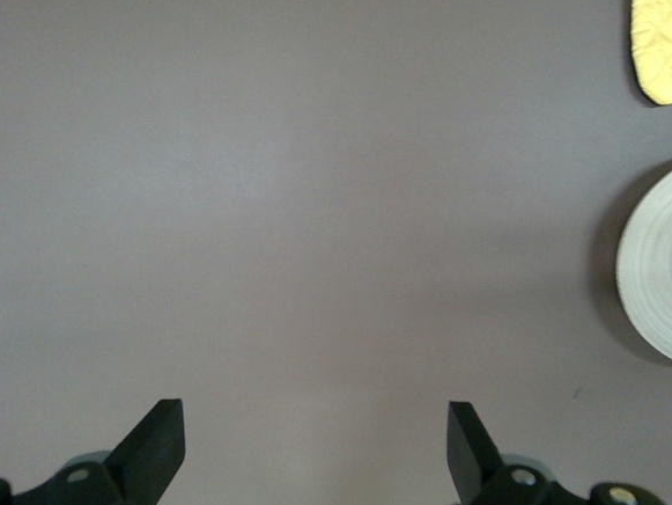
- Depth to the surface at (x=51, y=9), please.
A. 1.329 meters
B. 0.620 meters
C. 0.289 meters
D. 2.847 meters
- B
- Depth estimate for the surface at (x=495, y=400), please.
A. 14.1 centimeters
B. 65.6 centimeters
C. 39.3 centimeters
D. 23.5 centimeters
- B
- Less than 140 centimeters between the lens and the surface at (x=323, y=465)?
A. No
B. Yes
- B
